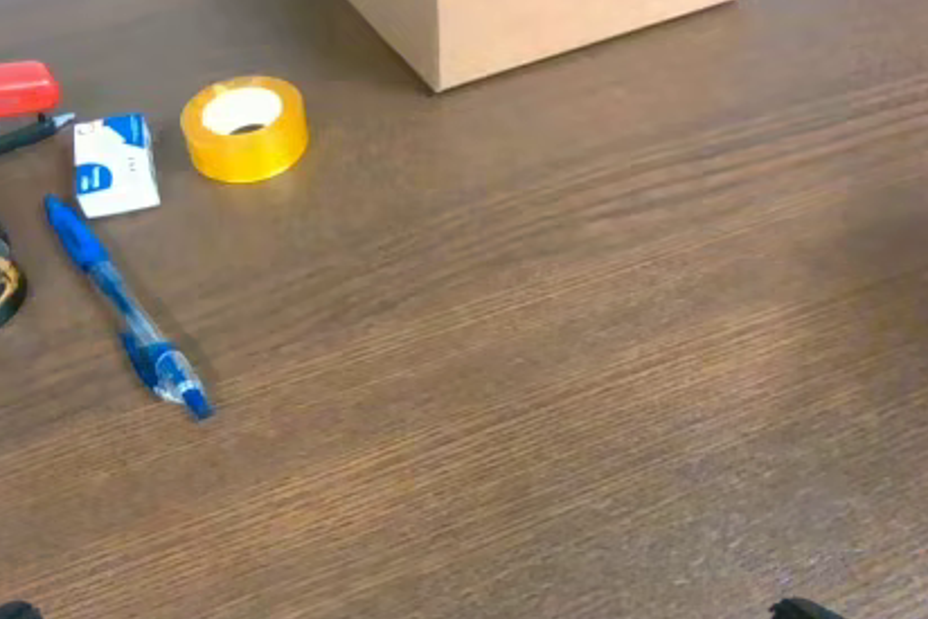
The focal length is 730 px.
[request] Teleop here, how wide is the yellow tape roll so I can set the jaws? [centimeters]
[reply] 5.4 cm
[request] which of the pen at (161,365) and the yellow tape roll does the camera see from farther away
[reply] The yellow tape roll
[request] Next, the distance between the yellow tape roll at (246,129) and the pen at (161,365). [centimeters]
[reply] 12.5 cm
